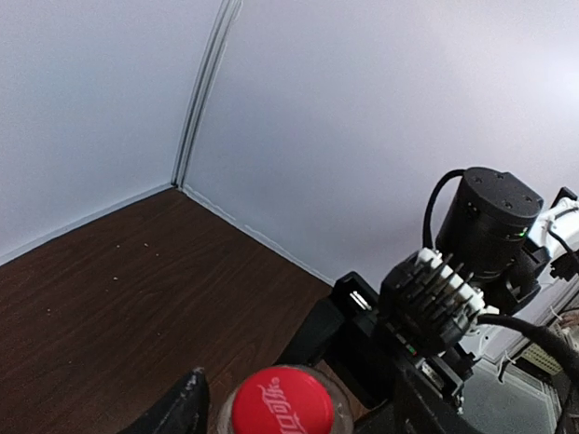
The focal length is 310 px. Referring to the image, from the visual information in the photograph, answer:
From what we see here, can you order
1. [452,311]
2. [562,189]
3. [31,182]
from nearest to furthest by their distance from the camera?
1. [452,311]
2. [562,189]
3. [31,182]

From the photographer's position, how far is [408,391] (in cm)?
7.7

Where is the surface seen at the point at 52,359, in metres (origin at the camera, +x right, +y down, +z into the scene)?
(-0.335, 0.196, 0.323)

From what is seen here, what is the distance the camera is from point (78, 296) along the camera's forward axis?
1.393ft

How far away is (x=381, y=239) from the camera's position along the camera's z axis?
0.676 m

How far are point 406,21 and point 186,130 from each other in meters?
0.591

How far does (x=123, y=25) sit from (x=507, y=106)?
72.9cm

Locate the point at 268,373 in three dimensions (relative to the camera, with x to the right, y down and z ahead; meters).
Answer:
(-0.006, 0.045, 0.082)

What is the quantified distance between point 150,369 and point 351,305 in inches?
14.04

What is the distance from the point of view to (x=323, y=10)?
564mm

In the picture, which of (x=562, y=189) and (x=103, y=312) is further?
(x=103, y=312)

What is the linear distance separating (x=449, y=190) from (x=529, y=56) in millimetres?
327

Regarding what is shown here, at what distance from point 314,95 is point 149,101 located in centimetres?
36.0

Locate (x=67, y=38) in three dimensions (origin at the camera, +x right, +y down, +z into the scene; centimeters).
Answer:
(-35.2, -28.4, 35.6)

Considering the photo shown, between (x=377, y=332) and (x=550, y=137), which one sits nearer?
(x=377, y=332)

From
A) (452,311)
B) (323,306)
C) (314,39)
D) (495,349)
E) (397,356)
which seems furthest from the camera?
(495,349)

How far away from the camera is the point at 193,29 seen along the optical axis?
1.958 ft

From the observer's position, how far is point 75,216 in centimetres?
55.2

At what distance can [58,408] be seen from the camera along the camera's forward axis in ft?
0.896

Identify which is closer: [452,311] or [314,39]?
[452,311]

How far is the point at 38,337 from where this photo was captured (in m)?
0.335

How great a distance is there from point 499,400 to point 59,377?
86.6 cm

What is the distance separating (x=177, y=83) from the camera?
65.5cm
